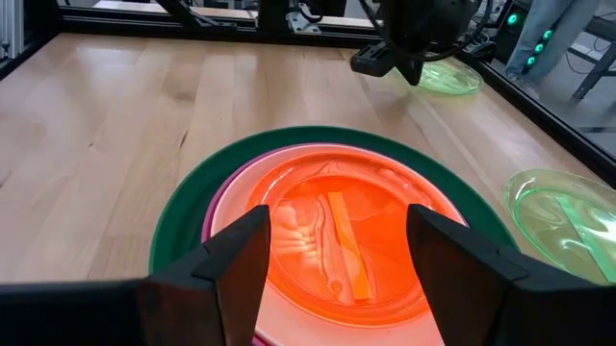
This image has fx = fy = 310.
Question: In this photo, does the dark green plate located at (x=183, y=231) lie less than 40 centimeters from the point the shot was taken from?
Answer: yes

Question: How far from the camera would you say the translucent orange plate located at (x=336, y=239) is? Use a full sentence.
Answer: The translucent orange plate located at (x=336, y=239) is at a depth of 23.6 centimeters.

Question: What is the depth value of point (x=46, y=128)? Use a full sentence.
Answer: The image puts point (x=46, y=128) at a depth of 32.1 centimeters.

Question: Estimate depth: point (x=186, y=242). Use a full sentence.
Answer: Measured from the camera, point (x=186, y=242) is 20.6 centimeters away.

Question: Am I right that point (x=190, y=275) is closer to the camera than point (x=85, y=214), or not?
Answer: yes

